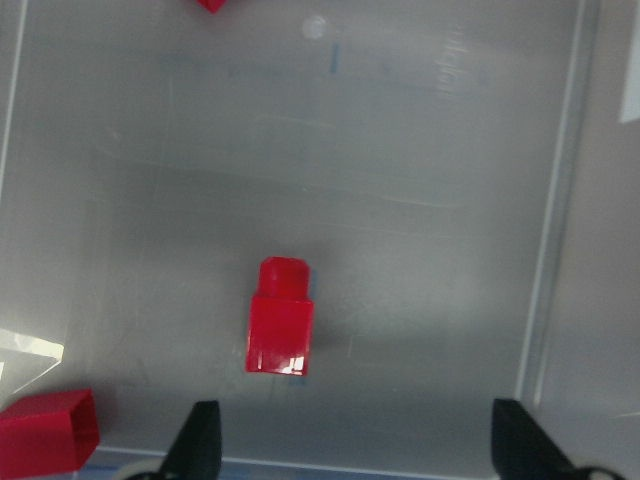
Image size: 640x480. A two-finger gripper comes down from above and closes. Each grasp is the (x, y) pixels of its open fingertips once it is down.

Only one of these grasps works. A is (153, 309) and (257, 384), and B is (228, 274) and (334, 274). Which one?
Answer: B

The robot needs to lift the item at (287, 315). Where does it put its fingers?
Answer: [[232, 302], [329, 310]]

